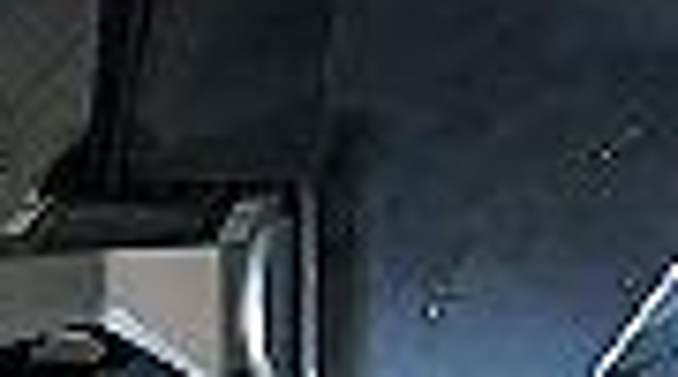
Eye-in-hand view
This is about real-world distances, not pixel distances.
Euclidean the point at (x=613, y=275)–the point at (x=470, y=358) ... 9 cm.
Euclidean the point at (x=561, y=3)–the point at (x=320, y=18) ... 17 cm.
Euclidean the point at (x=365, y=222)–the point at (x=252, y=214) ... 8 cm.
estimated depth of the point at (x=320, y=18) ... 49 cm.
the point at (x=357, y=252) depth estimate ... 42 cm.
camera-to-point at (x=470, y=358) distance ... 39 cm.
camera range to the point at (x=561, y=3) ... 40 cm.
